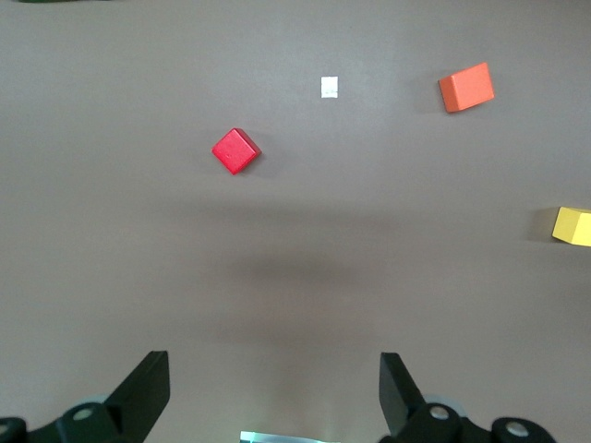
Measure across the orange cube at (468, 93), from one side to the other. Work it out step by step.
Real size ≈ 5.2 cm
Edge pixels: (460, 70), (473, 107)
Size in the image = √((473 − 460)² + (107 − 70)²) = 39 px
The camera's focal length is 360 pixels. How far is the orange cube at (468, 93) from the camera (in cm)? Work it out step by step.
Depth = focal length × real size ÷ size in the image = 360 × 5.2 ÷ 39 = 48.0 cm
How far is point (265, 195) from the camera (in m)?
0.572
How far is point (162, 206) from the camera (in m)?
0.582
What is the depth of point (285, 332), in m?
0.636
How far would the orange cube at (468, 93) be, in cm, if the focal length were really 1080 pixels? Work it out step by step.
Depth = focal length × real size ÷ size in the image = 1080 × 5.2 ÷ 39 = 144.0 cm
